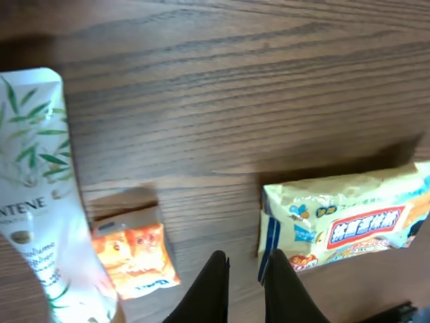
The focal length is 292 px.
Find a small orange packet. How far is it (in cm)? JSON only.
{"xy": [132, 256], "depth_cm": 21.8}
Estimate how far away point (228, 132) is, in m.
0.23
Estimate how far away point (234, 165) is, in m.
0.25
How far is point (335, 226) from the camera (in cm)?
27.7
